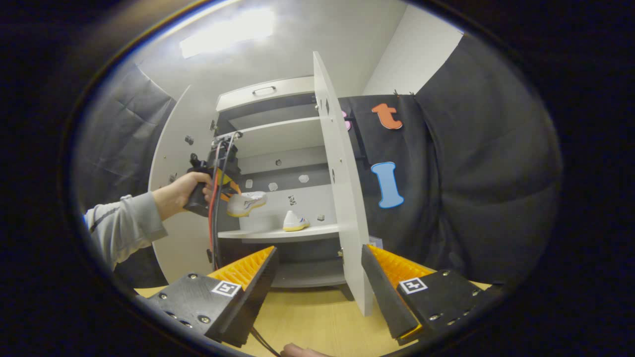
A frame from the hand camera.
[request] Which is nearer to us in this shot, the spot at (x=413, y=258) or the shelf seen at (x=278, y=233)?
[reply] The shelf seen at (x=278, y=233) is the nearer one.
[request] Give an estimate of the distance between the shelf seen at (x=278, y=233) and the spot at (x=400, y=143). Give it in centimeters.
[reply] About 97.9 cm.
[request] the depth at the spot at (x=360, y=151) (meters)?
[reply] Its depth is about 1.002 m.
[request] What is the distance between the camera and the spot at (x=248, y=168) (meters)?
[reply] 0.842 m.
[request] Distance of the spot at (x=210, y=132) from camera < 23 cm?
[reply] Nope.
